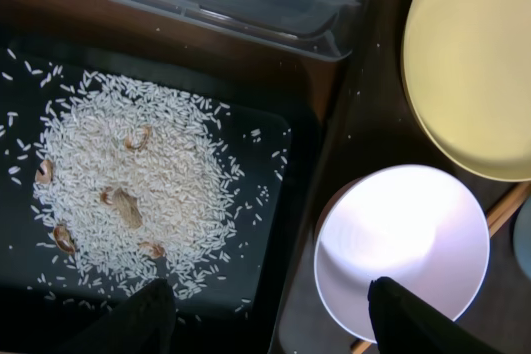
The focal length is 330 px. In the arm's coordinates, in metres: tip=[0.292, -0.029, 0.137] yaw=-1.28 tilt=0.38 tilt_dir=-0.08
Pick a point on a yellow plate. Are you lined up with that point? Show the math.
Yellow plate: at (494, 51)
Where the gripper would land: (240, 207)
Error right in the image ≈ 0.192 m
Error up in the image ≈ 0.117 m
Image right, in the arm's axes = (cos(yaw), sin(yaw)) = (cos(-1.28), sin(-1.28)) = (0.287, -0.958)
Image up, in the arm's axes = (-sin(yaw), cos(yaw)) = (0.958, 0.287)
Move = error right × image right + error up × image up = 0.192 × (0.287, -0.958) + 0.117 × (0.958, 0.287) = (0.167, -0.150) m
Goal = tip + move = (0.292, -0.029) + (0.167, -0.150) = (0.459, -0.179) m
Distance to move = √(0.167² + (-0.150)²) = 0.224 m
Lined up (within 0.02 m)? 0.224 ≥ 0.02, so no
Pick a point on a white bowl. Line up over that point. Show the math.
White bowl: at (403, 231)
Where the gripper would land: (240, 207)
Error right in the image ≈ 0.125 m
Error up in the image ≈ -0.021 m
Image right, in the arm's axes = (cos(yaw), sin(yaw)) = (cos(-1.28), sin(-1.28)) = (0.287, -0.958)
Image up, in the arm's axes = (-sin(yaw), cos(yaw)) = (0.958, 0.287)
Move = error right × image right + error up × image up = 0.125 × (0.287, -0.958) + (-0.021) × (0.958, 0.287) = (0.016, -0.126) m
Goal = tip + move = (0.292, -0.029) + (0.016, -0.126) = (0.308, -0.155) m
Distance to move = √(0.016² + (-0.126)²) = 0.127 m
Lined up to begin with (within 0.02 m)? 0.127 ≥ 0.02, so no
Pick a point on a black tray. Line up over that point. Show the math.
Black tray: at (1, 315)
Where the gripper would land: (240, 207)
Error right in the image ≈ -0.164 m
Error up in the image ≈ -0.073 m
Image right, in the arm's axes = (cos(yaw), sin(yaw)) = (cos(-1.28), sin(-1.28)) = (0.287, -0.958)
Image up, in the arm's axes = (-sin(yaw), cos(yaw)) = (0.958, 0.287)
Move = error right × image right + error up × image up = -0.164 × (0.287, -0.958) + (-0.073) × (0.958, 0.287) = (-0.117, 0.136) m
Goal = tip + move = (0.292, -0.029) + (-0.117, 0.136) = (0.175, 0.107) m
Distance to move = √((-0.117)² + 0.136²) = 0.179 m
Lined up to begin with (within 0.02 m)? 0.179 ≥ 0.02, so no
